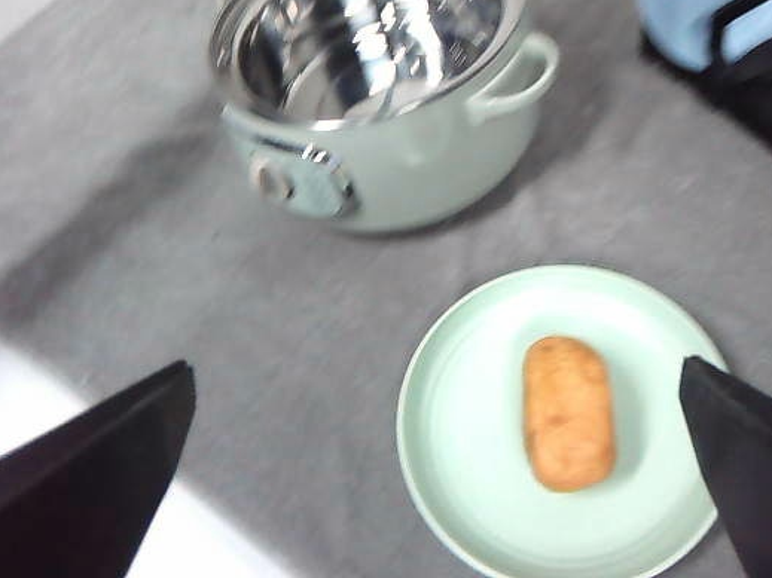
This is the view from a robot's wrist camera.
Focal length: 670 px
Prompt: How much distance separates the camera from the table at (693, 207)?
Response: 0.503 metres, roughly.

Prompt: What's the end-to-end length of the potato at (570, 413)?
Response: It's about 0.087 metres long.

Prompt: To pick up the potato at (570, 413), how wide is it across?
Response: I'd estimate 0.051 metres.

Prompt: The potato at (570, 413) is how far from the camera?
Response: The camera is 0.383 metres from the potato at (570, 413).

